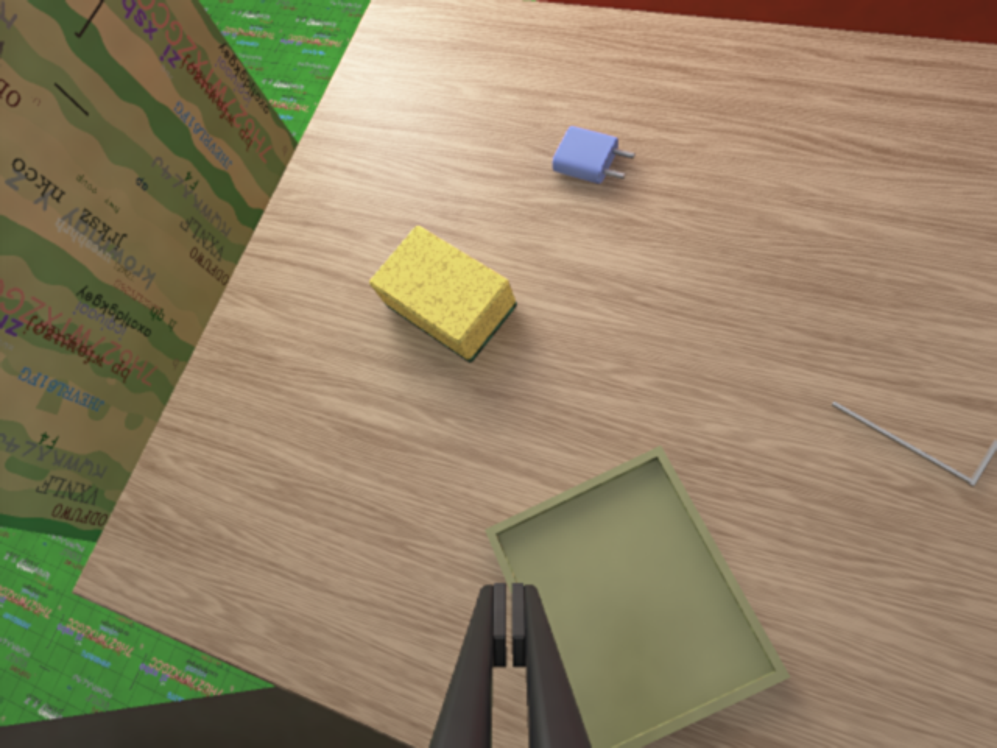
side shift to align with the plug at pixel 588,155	right by 6.0 cm
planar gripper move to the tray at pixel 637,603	right by 7.8 cm, down by 17.5 cm
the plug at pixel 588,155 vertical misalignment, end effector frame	up by 6.5 cm
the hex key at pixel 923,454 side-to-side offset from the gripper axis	right by 24.4 cm
